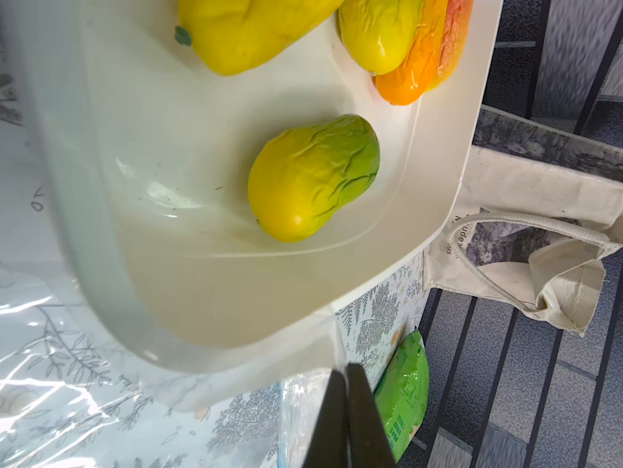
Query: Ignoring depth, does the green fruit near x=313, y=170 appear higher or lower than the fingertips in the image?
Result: Higher
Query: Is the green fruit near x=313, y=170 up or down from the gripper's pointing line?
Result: up
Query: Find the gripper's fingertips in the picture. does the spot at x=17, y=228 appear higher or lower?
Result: Higher
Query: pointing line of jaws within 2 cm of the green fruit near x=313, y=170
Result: No
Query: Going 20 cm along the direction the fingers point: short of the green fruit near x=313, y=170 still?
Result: No
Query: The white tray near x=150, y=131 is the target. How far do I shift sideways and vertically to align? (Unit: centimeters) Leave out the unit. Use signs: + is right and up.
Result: [-8.7, 5.6]
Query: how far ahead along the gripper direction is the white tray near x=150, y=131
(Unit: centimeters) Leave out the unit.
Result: 7.3
